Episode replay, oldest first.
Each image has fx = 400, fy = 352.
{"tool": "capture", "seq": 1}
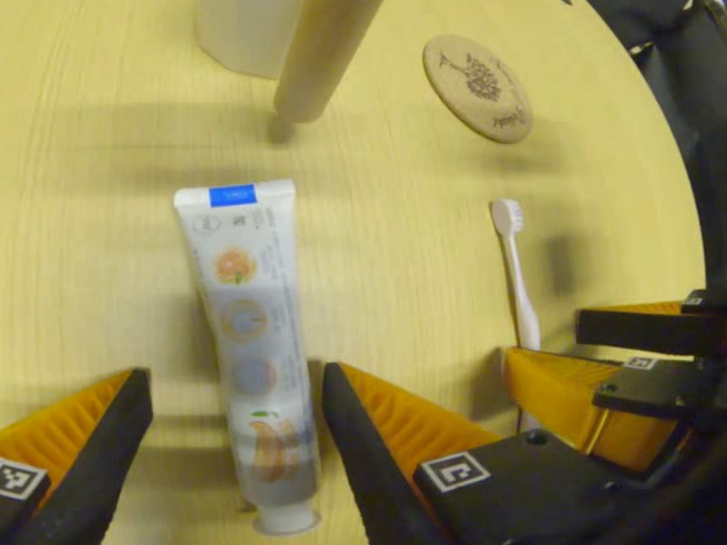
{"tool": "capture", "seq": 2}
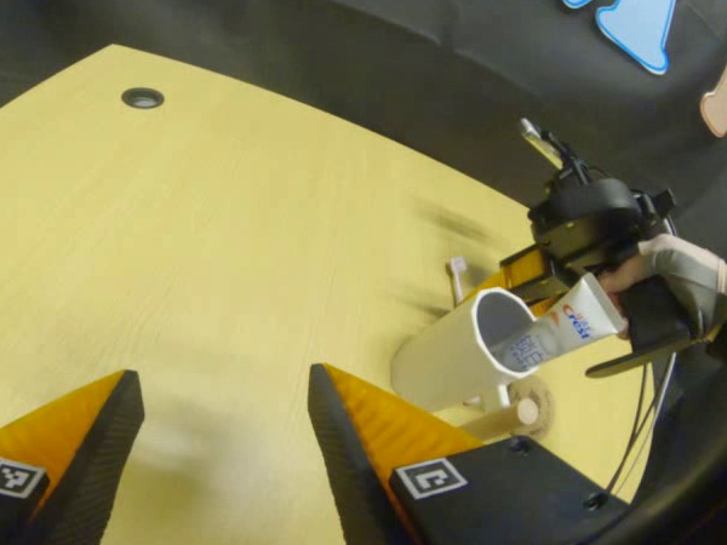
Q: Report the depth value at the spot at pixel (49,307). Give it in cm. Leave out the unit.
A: 20.3
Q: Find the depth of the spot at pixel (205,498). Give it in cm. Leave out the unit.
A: 20.0
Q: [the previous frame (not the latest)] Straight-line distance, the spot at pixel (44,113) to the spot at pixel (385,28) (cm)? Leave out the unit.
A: 20.5
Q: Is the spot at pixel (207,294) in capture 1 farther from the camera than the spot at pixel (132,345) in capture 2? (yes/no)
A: No.
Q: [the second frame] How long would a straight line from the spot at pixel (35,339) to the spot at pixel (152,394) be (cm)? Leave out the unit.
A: 9.3
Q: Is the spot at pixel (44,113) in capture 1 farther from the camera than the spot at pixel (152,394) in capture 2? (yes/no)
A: No.
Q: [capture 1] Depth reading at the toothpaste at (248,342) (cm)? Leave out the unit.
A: 13.2
